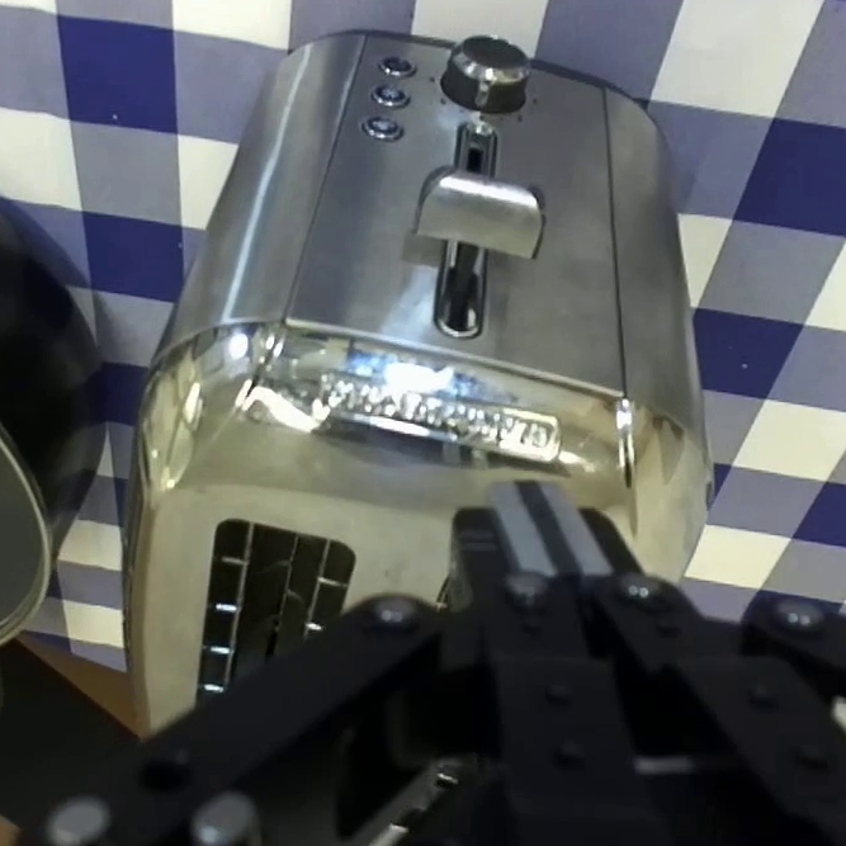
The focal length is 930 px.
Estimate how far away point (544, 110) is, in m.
0.290
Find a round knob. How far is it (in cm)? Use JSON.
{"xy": [488, 67], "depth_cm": 27.6}
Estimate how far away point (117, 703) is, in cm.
103.0
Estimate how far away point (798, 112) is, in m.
0.333
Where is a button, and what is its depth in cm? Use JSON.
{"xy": [382, 127], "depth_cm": 27.2}
